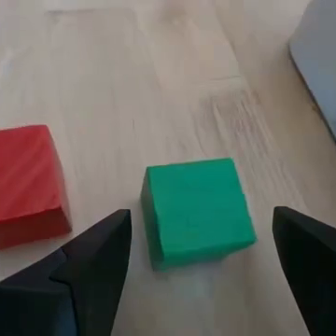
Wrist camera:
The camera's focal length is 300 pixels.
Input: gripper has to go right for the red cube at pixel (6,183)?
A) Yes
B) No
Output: B) No
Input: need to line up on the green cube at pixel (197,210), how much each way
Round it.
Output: Left: 0 centimeters, up: 1 centimeter.
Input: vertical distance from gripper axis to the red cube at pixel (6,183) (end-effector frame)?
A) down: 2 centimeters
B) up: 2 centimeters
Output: B) up: 2 centimeters
